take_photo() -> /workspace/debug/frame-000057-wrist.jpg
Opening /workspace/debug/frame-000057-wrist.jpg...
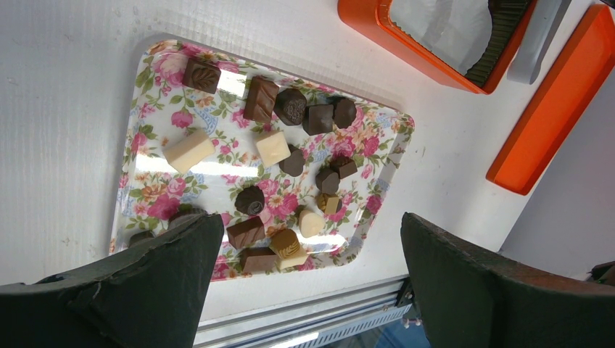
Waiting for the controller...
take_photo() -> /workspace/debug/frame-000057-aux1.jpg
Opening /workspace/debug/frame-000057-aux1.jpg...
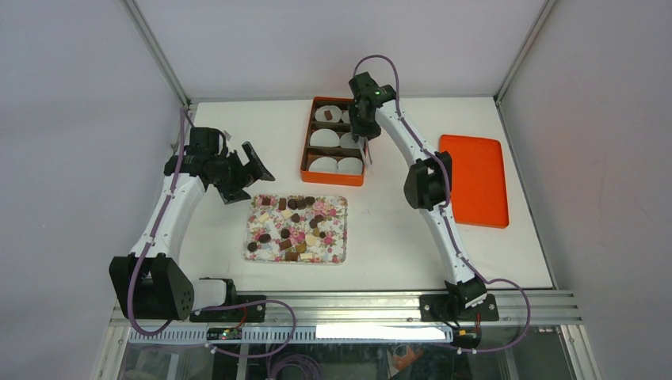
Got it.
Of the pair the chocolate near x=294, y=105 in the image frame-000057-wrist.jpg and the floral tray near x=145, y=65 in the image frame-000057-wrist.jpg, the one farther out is the chocolate.
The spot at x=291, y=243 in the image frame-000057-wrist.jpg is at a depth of 33.7 centimetres.
